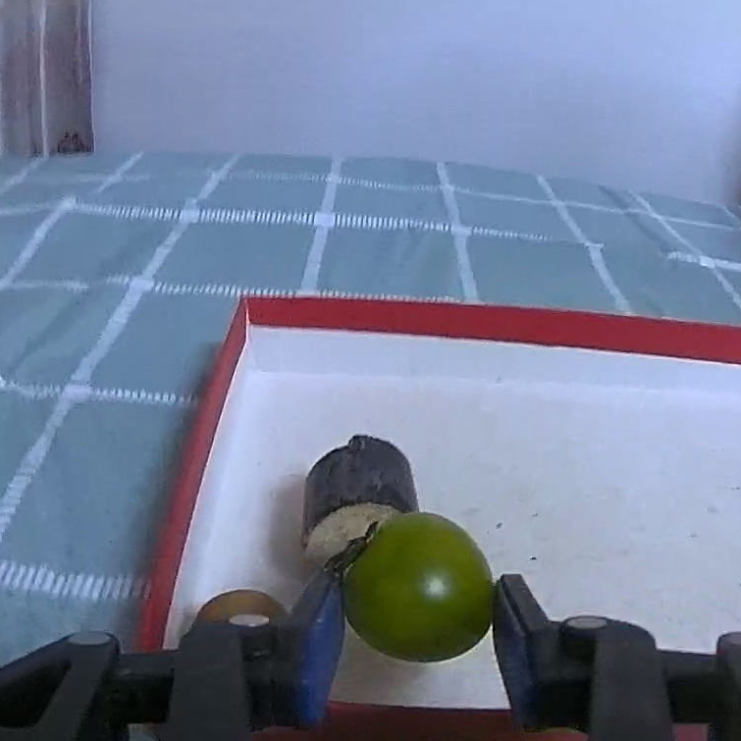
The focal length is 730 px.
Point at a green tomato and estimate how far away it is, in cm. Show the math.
Pixel: (417, 590)
Edges: (418, 512), (418, 661)
Apparent size = 661 - 512 = 149 px
Actual size: about 3.2 cm
Depth = focal length * actual size / apparent size = 730 * 3.2 / 149 = 15.7 cm
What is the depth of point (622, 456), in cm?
28.0
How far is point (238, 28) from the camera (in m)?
1.03
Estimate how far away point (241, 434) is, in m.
0.27
